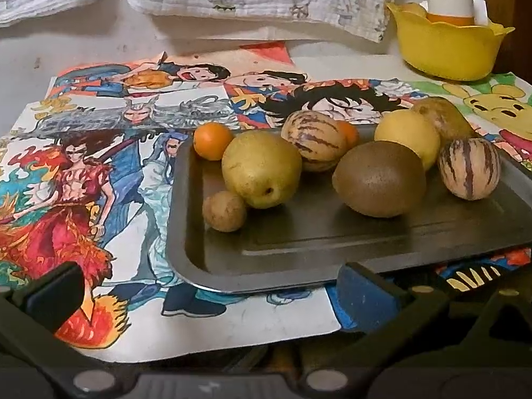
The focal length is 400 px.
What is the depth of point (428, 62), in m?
0.533
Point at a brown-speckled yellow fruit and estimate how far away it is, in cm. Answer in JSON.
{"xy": [469, 163], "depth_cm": 24.6}
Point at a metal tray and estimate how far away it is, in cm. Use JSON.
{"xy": [297, 243], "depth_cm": 24.9}
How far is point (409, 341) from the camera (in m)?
0.068
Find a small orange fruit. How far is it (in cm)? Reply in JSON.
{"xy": [214, 137], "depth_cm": 33.6}
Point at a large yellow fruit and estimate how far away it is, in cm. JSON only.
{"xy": [407, 128], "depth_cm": 28.7}
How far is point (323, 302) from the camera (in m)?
0.199
